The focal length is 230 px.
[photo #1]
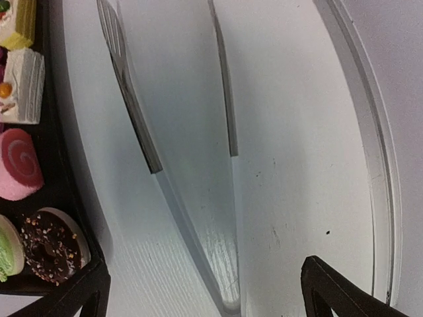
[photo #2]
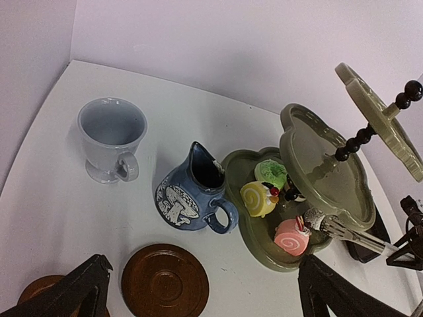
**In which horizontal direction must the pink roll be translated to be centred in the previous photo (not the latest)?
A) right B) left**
A)

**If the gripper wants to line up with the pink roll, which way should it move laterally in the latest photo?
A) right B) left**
A)

